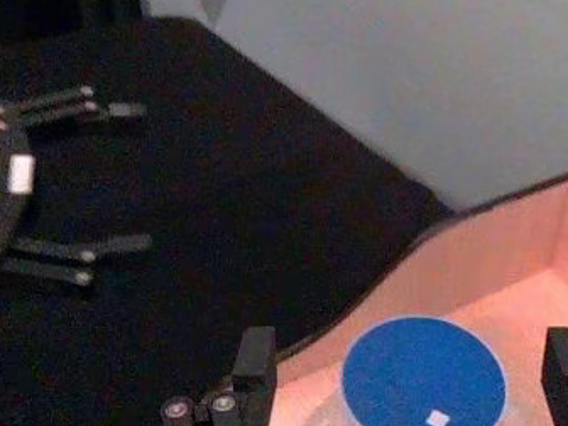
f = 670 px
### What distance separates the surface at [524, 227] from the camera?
29.9 centimeters.

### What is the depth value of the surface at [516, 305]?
31.1 centimeters.

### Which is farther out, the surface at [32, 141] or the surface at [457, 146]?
The surface at [457, 146].

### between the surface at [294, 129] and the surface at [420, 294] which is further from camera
The surface at [294, 129].

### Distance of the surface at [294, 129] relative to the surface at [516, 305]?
33.4 centimeters.

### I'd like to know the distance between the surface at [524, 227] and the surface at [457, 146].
18.8 centimeters.

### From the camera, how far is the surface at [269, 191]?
53.4 centimeters.

